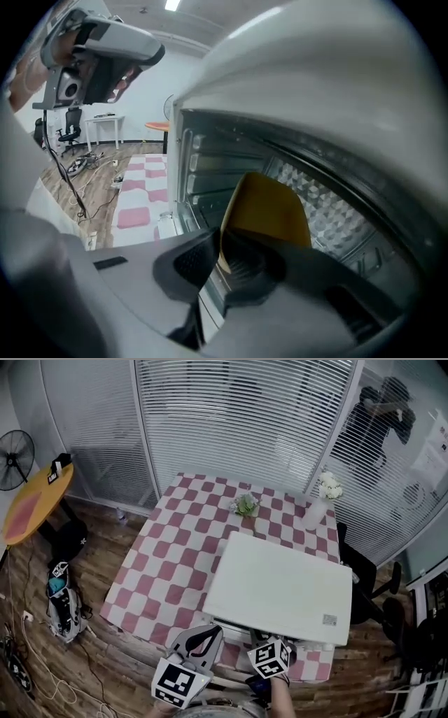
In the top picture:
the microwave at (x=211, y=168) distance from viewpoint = 7.8in
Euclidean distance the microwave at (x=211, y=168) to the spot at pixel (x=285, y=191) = 5.8in
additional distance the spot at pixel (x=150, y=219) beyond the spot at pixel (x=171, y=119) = 3.3in
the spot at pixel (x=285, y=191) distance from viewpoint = 7.0in
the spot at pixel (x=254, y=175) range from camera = 6.7in
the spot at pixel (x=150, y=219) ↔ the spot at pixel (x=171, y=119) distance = 9.1in
